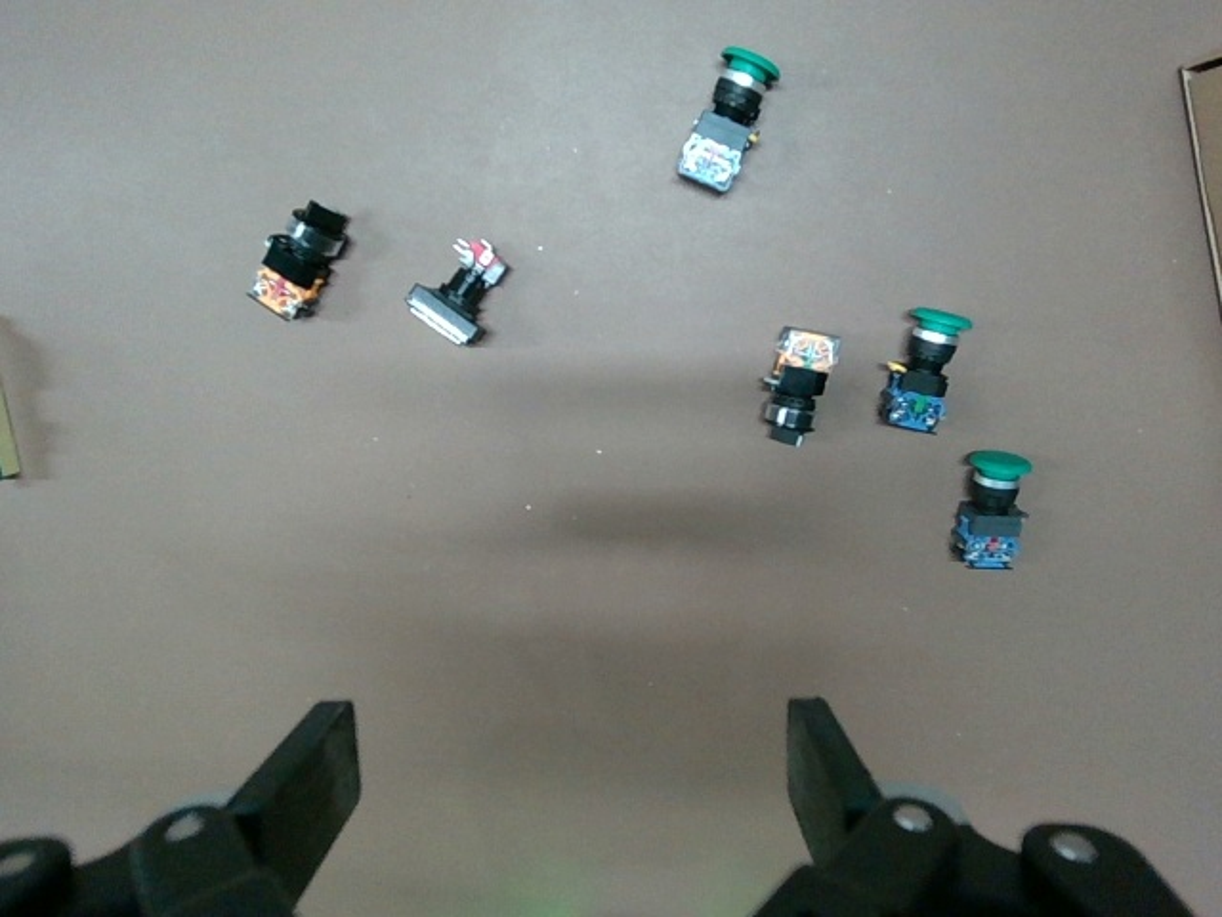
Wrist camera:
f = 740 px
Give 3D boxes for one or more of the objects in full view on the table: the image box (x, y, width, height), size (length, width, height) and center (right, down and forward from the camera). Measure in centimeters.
1. green push button switch: [722, 46, 59, 42]; [3.6, 1.2, 3.1]; [8.5, -23.8, 45.0] cm
2. green push button switch: [911, 308, 63, 28]; [3.6, 1.5, 2.6]; [21.5, -9.1, 48.4] cm
3. green push button switch: [968, 451, 65, 30]; [3.4, 1.5, 3.0]; [26.5, 0.4, 50.4] cm

